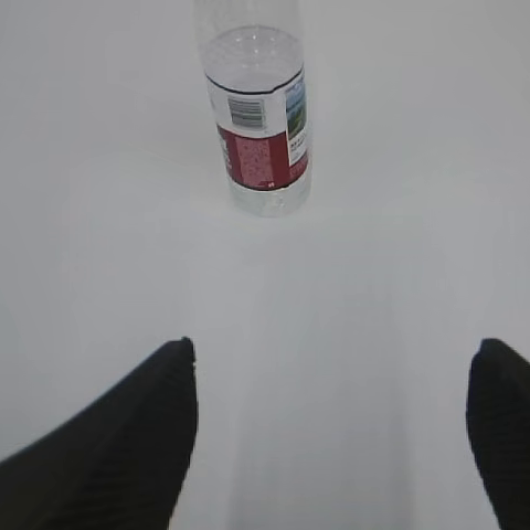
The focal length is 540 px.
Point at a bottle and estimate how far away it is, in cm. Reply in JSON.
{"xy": [251, 55], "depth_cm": 29.9}
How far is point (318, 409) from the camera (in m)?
0.323
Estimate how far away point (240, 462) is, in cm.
30.5
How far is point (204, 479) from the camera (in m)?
0.300
